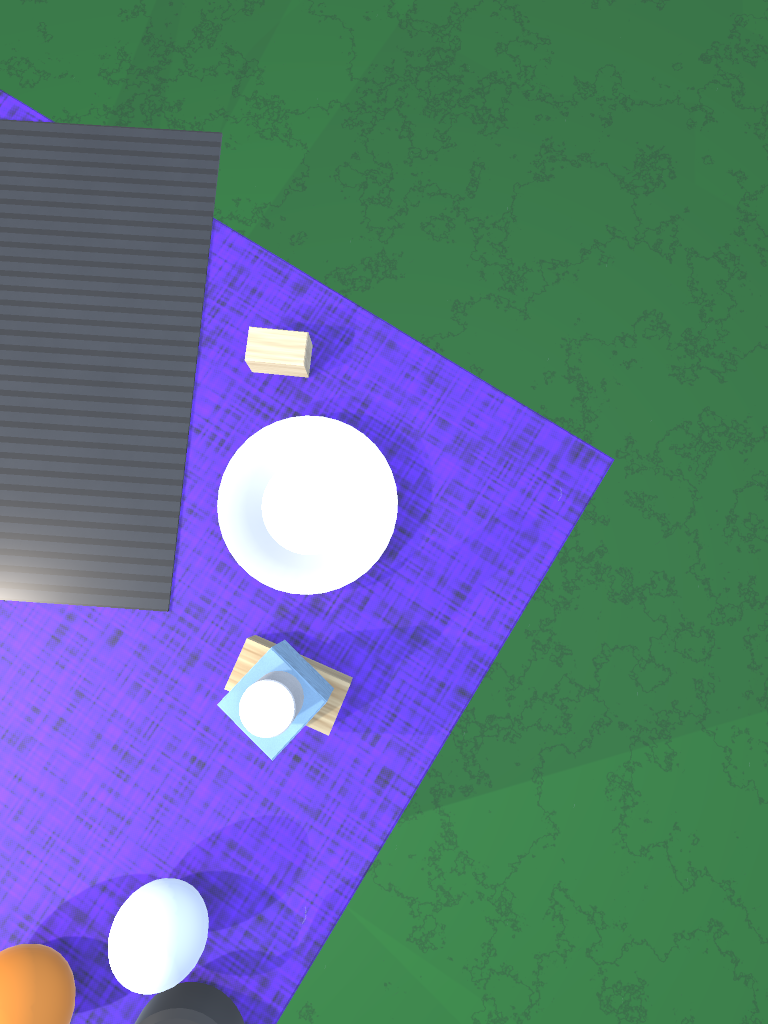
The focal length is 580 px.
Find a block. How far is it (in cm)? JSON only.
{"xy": [278, 351], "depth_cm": 46.9}
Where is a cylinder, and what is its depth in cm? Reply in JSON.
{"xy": [271, 704], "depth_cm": 35.0}
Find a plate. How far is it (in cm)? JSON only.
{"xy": [307, 505], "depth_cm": 47.9}
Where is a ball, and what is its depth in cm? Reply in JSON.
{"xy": [158, 936], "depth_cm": 38.5}
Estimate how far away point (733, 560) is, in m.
1.317
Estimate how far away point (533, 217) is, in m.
1.421
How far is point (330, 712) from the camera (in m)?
0.434
